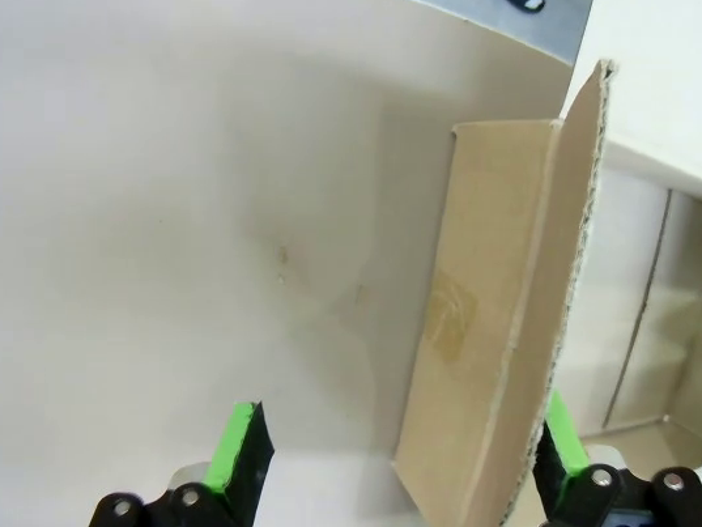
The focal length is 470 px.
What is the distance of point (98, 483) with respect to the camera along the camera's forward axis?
28.4 cm

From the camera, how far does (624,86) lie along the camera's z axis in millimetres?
202

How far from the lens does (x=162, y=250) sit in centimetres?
26.2

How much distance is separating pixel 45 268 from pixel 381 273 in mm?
211

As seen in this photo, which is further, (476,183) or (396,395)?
(396,395)

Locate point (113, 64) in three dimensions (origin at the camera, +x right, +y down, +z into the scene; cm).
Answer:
(-13.4, -11.2, 22.8)

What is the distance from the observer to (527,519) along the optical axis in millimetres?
279

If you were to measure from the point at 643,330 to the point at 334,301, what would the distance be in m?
0.307

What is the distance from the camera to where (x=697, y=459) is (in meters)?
0.359

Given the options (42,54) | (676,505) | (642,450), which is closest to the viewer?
(676,505)

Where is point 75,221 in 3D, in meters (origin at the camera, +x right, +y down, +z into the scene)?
(-0.160, -0.024, 0.243)

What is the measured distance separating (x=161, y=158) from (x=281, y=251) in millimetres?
90

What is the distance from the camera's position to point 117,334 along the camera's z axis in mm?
265

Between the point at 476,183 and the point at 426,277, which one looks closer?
the point at 476,183

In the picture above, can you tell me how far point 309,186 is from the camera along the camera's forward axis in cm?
27.7

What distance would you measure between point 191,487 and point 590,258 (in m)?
0.346

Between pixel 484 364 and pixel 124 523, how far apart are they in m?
0.196

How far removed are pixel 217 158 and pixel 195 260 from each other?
61 millimetres

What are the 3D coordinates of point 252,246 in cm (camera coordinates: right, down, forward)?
(-5.8, -1.0, 27.7)

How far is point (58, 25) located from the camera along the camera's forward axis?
21.1 cm

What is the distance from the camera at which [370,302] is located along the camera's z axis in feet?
1.006

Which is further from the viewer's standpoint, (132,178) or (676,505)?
(132,178)

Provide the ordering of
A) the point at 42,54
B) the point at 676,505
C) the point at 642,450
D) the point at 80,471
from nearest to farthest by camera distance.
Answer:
the point at 676,505 < the point at 42,54 < the point at 80,471 < the point at 642,450
